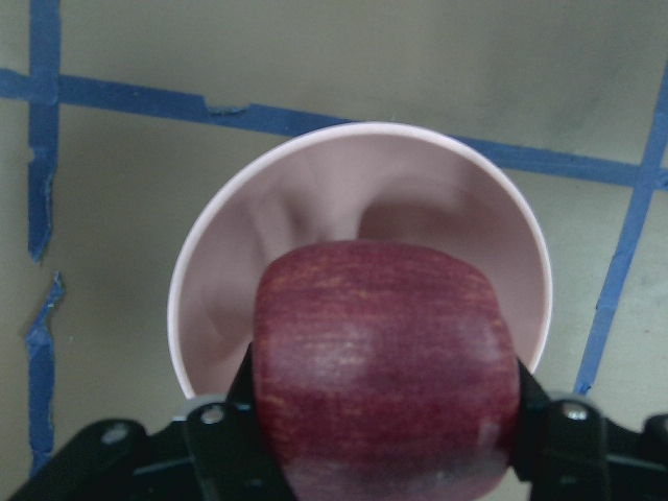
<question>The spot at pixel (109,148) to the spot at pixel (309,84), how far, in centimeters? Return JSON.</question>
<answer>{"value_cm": 7.7}</answer>
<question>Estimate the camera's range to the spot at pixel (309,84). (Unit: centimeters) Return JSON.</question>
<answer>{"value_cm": 18.2}</answer>
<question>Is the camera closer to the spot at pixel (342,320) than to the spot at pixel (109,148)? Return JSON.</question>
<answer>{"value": true}</answer>
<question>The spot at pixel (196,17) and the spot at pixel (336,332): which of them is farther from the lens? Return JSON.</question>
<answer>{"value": "spot at pixel (196,17)"}</answer>
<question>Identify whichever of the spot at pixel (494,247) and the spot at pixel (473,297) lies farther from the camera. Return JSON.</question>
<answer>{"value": "spot at pixel (494,247)"}</answer>
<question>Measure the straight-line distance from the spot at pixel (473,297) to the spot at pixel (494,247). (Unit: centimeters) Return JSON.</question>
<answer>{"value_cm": 6.7}</answer>
